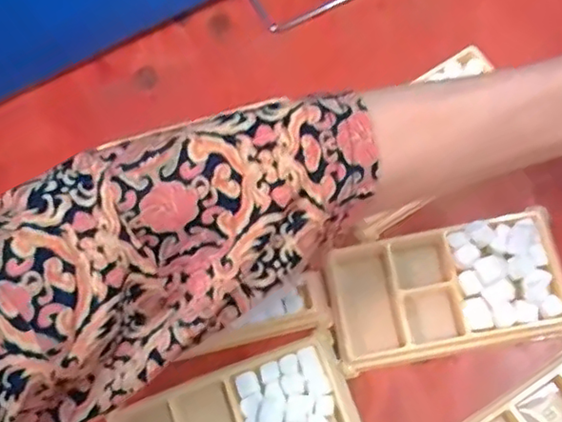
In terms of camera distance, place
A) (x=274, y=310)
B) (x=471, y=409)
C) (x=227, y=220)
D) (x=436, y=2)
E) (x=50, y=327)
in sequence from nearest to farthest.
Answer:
(x=50, y=327) → (x=227, y=220) → (x=471, y=409) → (x=274, y=310) → (x=436, y=2)

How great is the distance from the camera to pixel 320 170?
0.23 metres

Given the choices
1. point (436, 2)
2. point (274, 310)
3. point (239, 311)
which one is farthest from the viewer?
point (436, 2)

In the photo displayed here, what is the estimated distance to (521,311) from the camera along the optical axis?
32.4 centimetres

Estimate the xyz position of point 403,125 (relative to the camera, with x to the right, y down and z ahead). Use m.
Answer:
(0.047, -0.032, 0.229)

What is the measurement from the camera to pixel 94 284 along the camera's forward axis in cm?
20.7

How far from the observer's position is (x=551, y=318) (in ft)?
1.04

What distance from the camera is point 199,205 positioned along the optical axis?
220 millimetres

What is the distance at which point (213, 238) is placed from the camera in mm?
230

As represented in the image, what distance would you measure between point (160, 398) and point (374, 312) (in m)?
0.14

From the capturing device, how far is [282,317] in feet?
1.13

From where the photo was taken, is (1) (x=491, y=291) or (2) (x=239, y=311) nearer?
(2) (x=239, y=311)

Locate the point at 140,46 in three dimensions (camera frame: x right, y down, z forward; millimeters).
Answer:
(-105, -122, 471)

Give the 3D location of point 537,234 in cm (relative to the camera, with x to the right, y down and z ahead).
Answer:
(14.9, 1.4, 33.9)

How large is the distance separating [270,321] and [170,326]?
11.1cm

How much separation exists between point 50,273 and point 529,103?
18.4 centimetres

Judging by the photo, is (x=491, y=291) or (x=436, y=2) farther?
(x=436, y=2)

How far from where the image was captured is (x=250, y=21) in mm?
471

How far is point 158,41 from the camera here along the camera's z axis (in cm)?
47.1

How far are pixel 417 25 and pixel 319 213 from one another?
27.8cm

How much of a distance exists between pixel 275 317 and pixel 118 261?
0.15m

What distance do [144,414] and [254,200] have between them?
177 mm

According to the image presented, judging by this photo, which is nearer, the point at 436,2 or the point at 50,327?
the point at 50,327
